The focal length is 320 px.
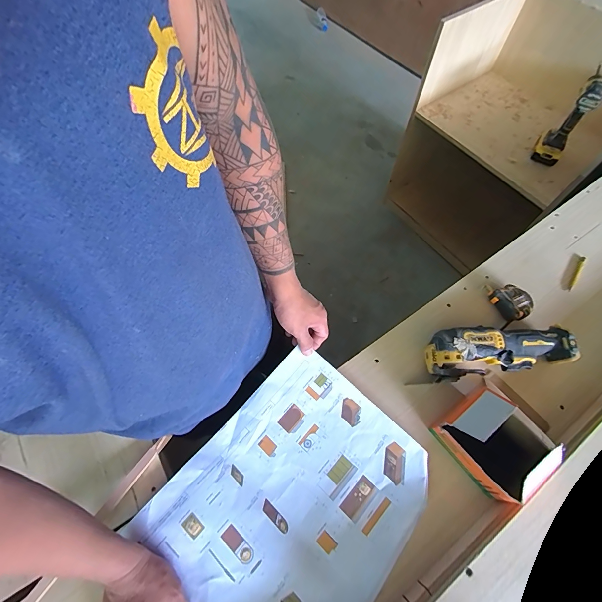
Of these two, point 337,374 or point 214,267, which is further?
point 337,374

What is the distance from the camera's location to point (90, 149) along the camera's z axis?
6.51 inches

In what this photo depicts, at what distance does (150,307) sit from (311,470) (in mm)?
384

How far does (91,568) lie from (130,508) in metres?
0.103

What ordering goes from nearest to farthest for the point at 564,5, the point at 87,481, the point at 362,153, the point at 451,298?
the point at 87,481 < the point at 451,298 < the point at 564,5 < the point at 362,153

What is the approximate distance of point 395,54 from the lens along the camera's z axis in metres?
2.168

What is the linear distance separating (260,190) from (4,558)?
45.5 centimetres

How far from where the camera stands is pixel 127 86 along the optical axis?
167 mm

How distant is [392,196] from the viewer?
1.665m

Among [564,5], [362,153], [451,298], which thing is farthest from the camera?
[362,153]

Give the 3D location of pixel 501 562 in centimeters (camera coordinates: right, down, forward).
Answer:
(26.0, 33.8, 41.4)

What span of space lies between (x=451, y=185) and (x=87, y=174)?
173.5cm

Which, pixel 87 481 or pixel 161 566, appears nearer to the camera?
pixel 161 566

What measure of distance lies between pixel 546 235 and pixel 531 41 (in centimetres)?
105.0

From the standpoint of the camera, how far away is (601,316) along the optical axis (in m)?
0.642

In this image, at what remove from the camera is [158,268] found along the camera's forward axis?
23.7cm

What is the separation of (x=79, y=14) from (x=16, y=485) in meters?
0.417

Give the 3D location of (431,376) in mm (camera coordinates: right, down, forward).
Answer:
(233, 134, 571)

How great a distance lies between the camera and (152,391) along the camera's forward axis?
31.3cm

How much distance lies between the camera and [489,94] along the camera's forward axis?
1287mm

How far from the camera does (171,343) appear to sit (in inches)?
11.36

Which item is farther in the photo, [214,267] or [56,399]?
[214,267]

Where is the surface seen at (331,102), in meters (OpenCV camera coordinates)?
(0.186, -1.228, 1.979)
